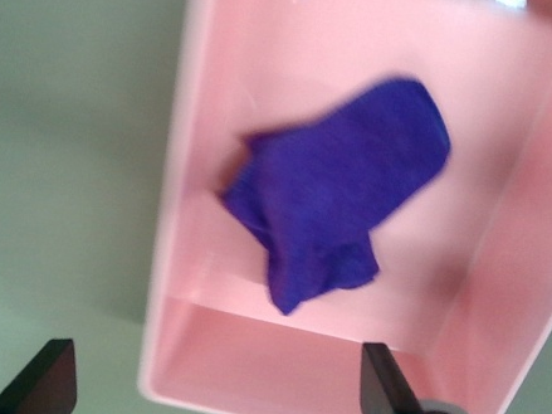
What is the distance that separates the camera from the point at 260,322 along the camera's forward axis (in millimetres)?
441

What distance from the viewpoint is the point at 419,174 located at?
0.356 meters

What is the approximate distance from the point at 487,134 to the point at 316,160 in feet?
0.418

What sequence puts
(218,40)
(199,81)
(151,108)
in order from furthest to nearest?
(151,108) > (218,40) > (199,81)

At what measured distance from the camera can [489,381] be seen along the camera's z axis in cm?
35.9

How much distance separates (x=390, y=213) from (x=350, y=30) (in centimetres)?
13.4

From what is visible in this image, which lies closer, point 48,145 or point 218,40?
point 218,40

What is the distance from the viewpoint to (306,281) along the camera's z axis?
1.186ft

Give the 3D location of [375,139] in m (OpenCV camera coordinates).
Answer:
(0.070, -0.049, 0.346)

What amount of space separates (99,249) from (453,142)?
299 millimetres

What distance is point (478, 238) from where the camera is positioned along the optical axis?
39.5 centimetres

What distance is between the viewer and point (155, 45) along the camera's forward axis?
33.6 centimetres

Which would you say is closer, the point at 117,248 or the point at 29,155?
the point at 29,155

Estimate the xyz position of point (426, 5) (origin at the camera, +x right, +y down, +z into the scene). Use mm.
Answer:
(99, -133, 316)

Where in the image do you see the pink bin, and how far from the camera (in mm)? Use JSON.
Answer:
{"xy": [185, 161], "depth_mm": 274}

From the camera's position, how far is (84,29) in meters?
0.332

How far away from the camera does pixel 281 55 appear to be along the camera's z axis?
1.100 ft

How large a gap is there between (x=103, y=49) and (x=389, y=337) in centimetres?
33.8
